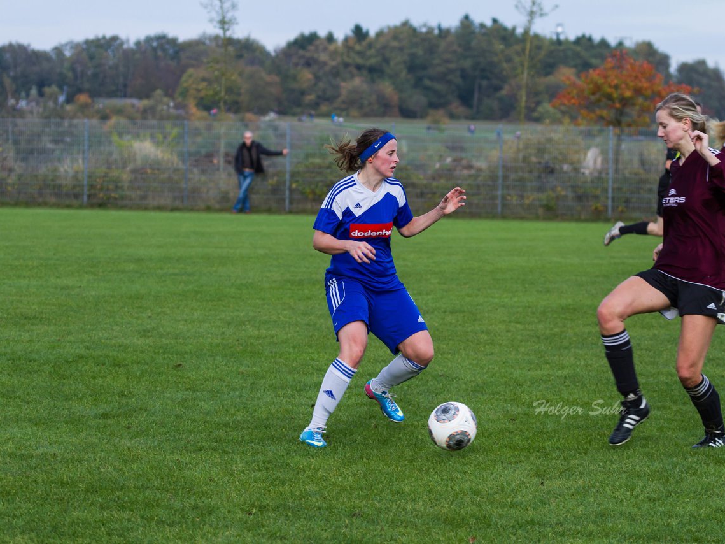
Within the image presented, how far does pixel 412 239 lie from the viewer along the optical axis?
1394 inches

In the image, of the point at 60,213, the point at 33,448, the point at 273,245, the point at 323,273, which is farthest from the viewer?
the point at 60,213

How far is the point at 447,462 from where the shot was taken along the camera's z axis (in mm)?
9458

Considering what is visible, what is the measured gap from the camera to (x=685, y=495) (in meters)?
8.50

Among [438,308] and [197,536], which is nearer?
[197,536]

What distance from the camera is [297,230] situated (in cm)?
3801

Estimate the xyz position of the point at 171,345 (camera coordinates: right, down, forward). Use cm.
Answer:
(-157, 61, 1482)

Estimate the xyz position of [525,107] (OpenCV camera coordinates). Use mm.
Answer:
(6349, -6411, 70079)

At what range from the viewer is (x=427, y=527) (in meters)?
7.62

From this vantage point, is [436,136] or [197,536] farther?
[436,136]

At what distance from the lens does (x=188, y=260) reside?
26.0 metres

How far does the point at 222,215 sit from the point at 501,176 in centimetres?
791

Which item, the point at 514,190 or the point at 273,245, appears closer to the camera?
the point at 273,245

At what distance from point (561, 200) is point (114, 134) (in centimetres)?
1291

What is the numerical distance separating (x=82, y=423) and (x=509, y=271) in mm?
15428

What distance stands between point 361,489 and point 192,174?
43520mm

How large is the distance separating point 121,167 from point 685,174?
42798mm

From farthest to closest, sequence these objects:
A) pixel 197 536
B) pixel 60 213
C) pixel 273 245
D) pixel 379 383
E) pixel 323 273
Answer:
pixel 60 213
pixel 273 245
pixel 323 273
pixel 379 383
pixel 197 536

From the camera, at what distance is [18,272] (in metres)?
22.4

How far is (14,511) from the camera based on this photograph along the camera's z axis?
7754 millimetres

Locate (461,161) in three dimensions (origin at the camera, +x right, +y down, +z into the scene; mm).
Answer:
(2756, -3085, 50262)

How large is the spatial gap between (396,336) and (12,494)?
319cm

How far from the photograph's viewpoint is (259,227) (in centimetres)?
3977
